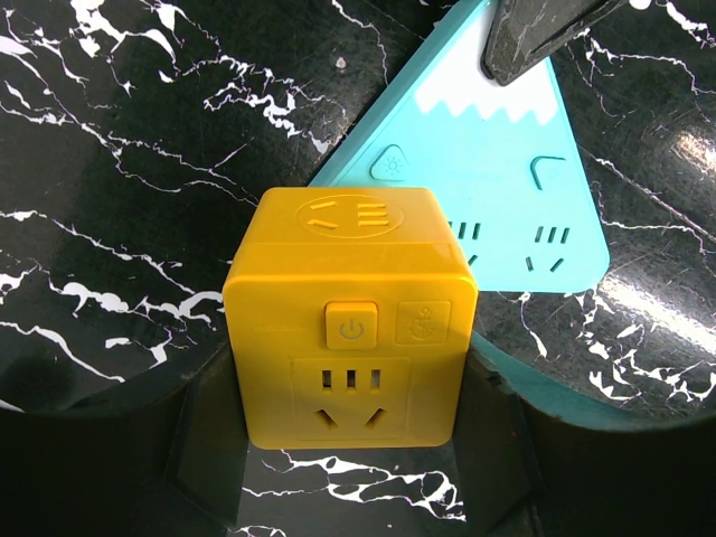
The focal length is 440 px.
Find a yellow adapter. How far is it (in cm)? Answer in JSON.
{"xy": [351, 290], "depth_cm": 9.7}
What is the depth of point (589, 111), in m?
0.216
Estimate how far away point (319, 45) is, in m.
0.190
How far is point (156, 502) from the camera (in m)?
0.069
